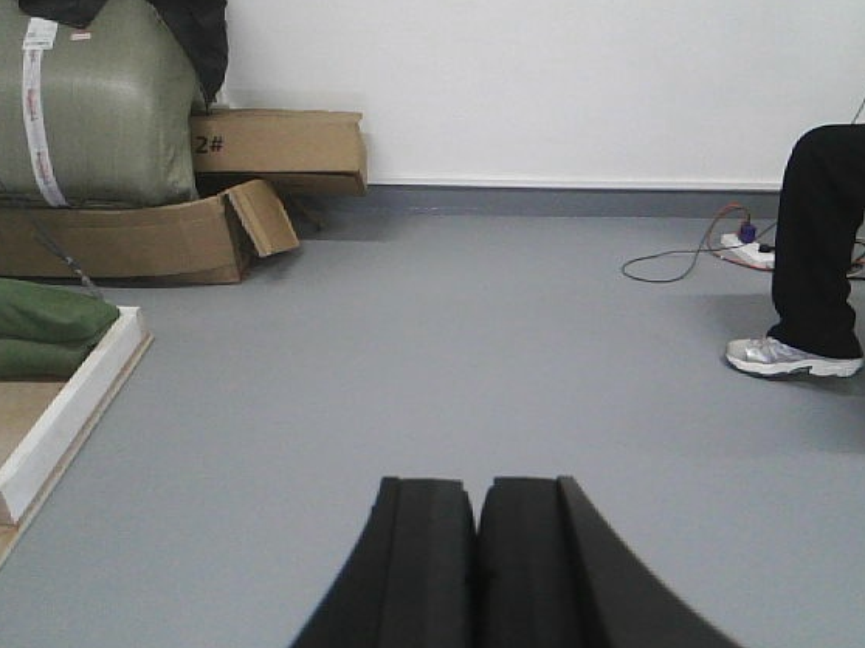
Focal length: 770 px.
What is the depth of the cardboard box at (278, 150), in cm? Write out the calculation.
True size ≈ 24.9 cm
Edge pixels: (277, 190), (279, 111)
Size in the image = √((279 - 277)² + (190 - 111)²) = 79 px
Distance = focal length × true size / size in the image = 770 × 24.9 / 79 = 242.7 cm
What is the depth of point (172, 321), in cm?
203.6
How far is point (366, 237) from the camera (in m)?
2.56
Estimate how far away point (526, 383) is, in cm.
180.7
